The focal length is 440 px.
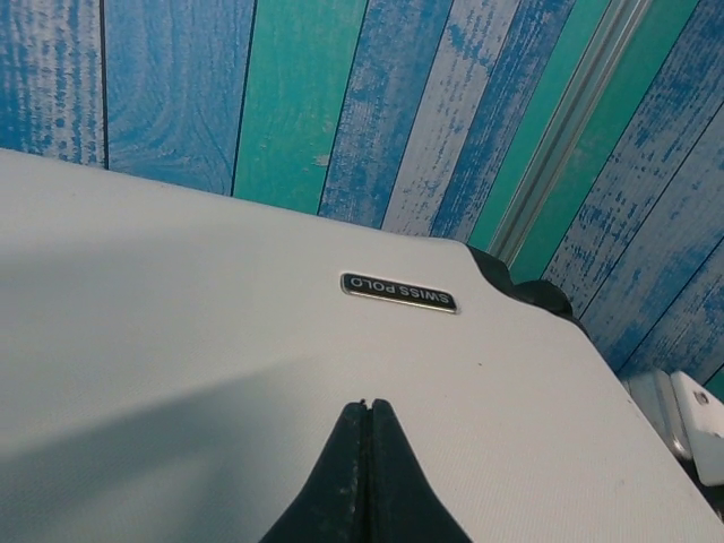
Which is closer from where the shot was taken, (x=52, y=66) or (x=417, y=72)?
(x=52, y=66)

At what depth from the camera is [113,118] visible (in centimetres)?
29.2

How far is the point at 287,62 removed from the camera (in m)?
0.34

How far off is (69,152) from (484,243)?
566 mm

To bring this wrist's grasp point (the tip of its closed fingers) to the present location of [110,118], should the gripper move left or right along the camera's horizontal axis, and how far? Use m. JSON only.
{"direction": "left", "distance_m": 0.169}

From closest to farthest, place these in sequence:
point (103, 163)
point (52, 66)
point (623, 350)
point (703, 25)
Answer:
point (52, 66), point (103, 163), point (703, 25), point (623, 350)

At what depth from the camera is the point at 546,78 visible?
0.55 meters

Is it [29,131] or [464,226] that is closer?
[29,131]

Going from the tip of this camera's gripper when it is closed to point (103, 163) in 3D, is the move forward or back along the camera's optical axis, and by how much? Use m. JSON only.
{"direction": "forward", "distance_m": 0.208}

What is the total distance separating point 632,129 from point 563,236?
0.17m

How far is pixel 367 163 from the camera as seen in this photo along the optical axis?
453 millimetres

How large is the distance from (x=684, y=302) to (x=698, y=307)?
0.01 m

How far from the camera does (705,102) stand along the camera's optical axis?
50.2 cm

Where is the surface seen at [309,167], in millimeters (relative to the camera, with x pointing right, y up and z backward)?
(-51, 97, -412)

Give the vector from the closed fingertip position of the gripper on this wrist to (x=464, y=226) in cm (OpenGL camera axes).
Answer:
(14.3, 9.8, -54.0)

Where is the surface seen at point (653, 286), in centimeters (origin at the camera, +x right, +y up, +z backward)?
(37.3, -1.9, -56.5)

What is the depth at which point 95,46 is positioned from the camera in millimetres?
264

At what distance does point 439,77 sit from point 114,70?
11.58 inches

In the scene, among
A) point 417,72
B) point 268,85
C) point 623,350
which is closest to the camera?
point 268,85

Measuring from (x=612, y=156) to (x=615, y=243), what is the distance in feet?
0.38

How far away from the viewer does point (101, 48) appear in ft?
0.87

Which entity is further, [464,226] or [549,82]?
[464,226]

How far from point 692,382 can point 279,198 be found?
336 mm

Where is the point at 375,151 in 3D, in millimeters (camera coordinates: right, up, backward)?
(11, 123, -449)

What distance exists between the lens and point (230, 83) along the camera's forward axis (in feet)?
1.06

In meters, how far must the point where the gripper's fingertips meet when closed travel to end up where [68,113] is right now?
0.29

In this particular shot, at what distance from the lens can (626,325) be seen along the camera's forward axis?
59.9 cm
